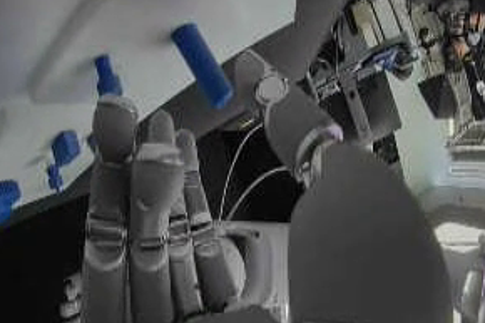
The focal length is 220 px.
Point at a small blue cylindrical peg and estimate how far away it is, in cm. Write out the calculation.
Pixel: (209, 77)
Edges: (181, 27), (225, 102)
Apparent size = √((225 - 181)² + (102 - 27)²) = 87 px
Actual size ≈ 4.6 cm
Depth = focal length · actual size / apparent size = 220 · 4.6 / 87 = 11.6 cm
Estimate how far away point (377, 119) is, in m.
1.158
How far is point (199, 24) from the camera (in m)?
0.131
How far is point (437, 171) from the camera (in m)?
2.699
